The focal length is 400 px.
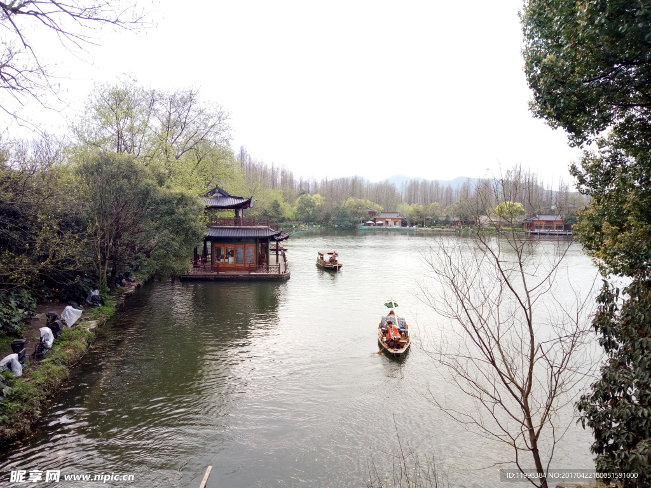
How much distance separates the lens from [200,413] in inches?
357

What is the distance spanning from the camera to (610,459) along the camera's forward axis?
5020mm

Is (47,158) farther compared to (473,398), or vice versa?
(47,158)

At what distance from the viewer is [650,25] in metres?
5.13

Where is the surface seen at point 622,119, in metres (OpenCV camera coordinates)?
(5.41, -2.28, 7.36)

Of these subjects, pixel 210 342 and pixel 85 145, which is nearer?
pixel 210 342

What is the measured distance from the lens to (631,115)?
7.06 metres

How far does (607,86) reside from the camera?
6406mm

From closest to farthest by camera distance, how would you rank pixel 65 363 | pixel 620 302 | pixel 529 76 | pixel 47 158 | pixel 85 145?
pixel 529 76, pixel 65 363, pixel 47 158, pixel 620 302, pixel 85 145

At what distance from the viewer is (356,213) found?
260 ft

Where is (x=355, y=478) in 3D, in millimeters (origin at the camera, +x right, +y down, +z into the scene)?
(524, 4152, 7152)

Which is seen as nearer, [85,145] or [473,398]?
[473,398]

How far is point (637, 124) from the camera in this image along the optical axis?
7117 millimetres

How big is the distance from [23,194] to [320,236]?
178ft

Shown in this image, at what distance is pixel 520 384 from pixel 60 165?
1883cm

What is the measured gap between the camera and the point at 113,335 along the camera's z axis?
13906 millimetres

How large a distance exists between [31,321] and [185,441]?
808 centimetres

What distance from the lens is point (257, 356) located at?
12.5 m

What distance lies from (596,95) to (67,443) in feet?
36.7

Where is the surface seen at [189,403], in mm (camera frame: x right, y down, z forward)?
(-3202, 3754, 9477)

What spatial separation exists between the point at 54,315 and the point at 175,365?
385 centimetres

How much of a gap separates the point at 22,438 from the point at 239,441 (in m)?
4.06

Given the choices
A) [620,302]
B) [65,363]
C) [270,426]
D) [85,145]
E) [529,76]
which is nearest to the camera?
[529,76]
